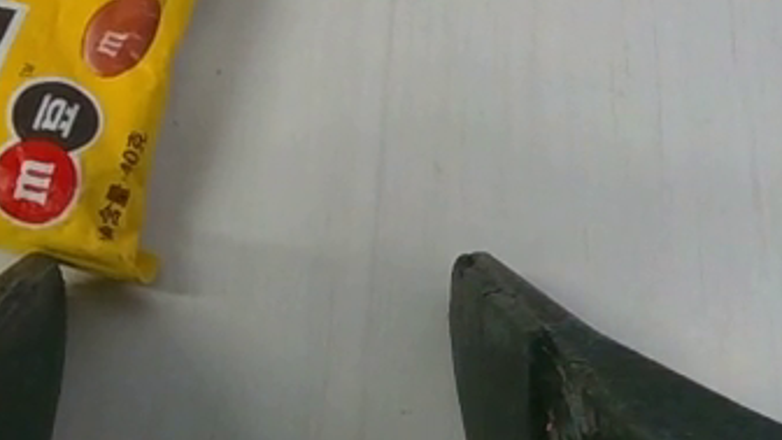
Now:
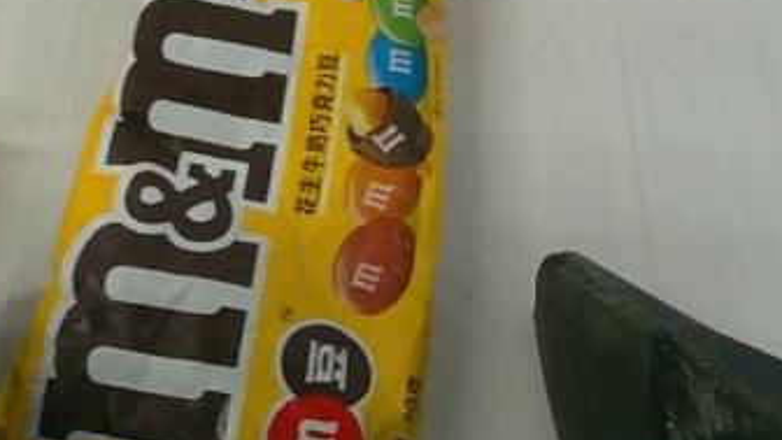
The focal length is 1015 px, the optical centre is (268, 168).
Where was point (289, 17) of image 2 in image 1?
out of view
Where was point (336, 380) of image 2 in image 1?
[61, 129]
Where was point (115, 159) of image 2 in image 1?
out of view
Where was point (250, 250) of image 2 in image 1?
[6, 14]
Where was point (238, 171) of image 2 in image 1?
out of view
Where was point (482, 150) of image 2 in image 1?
out of view
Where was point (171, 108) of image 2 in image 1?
out of view
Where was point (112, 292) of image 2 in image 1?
out of view
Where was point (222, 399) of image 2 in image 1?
out of view
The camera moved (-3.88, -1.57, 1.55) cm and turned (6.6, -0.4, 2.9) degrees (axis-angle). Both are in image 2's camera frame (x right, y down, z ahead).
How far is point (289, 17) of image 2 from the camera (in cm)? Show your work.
Match in image 1: out of view, so can't triangulate
Depth by eye ≈ 16.6 cm
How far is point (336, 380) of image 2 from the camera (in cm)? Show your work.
Match in image 1: (61, 129)
Lens distortion: small
Corrected for the turn = (61, 129) rotated by (-6.6, 0.4, -2.9) degrees = (69, 256)
Disparity in x = 69 - 336 = -267 px
Pixels from centre = 69 - 268 = -199 px
Depth = (focal length · move right - pixels from centre · move ahead) / disparity = (1015 · (-3.88) - (-199) · 1.55) / (-267) = (-3938.2 - (-308.45)) / (-267) = -3629.75 / (-267) = 13.6 cm
